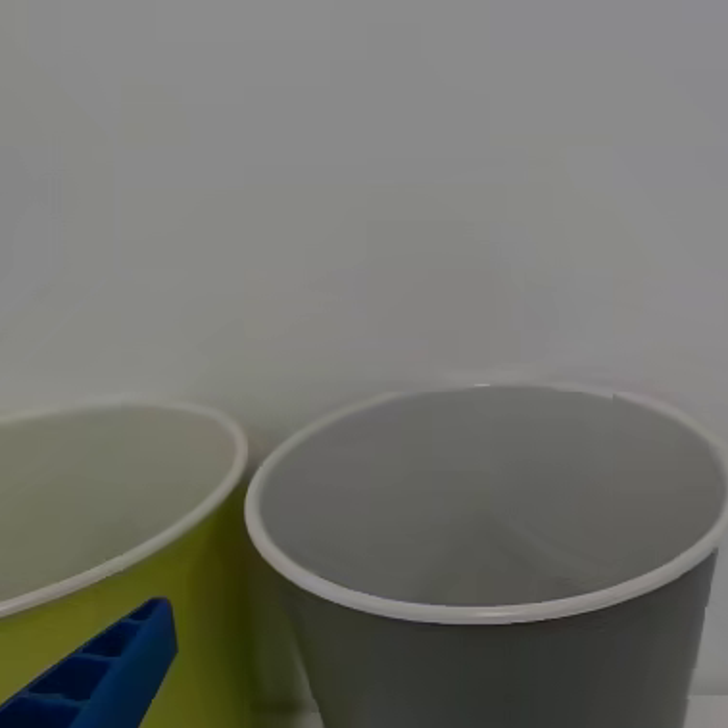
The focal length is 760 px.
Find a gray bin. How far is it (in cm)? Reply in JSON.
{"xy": [488, 642], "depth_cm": 24.2}
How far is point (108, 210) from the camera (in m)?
0.39
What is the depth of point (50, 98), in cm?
37.3
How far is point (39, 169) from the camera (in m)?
0.39
